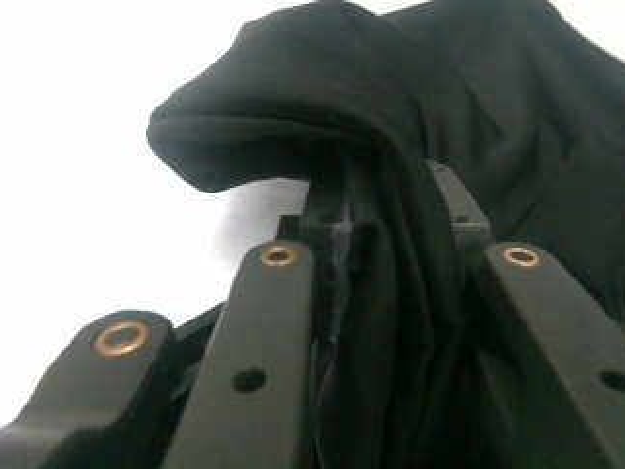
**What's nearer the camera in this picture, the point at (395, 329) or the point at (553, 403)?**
The point at (553, 403).

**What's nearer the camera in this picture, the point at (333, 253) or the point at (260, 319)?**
The point at (260, 319).

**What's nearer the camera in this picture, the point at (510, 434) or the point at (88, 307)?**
The point at (510, 434).

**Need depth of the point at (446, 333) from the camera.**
7.8 cm.

